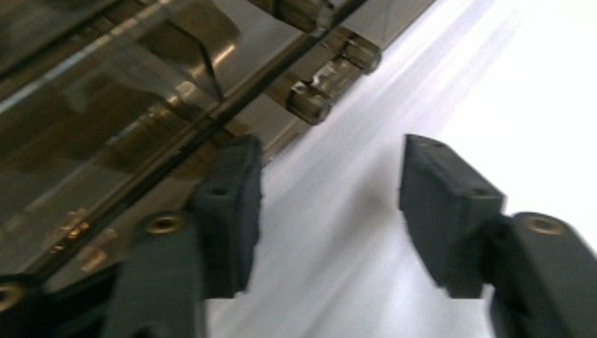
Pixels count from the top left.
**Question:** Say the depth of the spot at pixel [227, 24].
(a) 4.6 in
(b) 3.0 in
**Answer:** b

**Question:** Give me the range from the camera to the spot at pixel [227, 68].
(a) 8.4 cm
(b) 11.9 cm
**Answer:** a

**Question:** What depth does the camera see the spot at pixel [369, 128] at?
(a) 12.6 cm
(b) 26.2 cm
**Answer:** a

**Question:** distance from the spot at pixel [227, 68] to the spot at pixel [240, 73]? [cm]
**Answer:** 0.5 cm

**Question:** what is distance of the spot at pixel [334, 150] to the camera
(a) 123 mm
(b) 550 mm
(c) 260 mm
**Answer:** a

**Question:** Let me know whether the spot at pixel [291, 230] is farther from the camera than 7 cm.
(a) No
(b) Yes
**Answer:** b

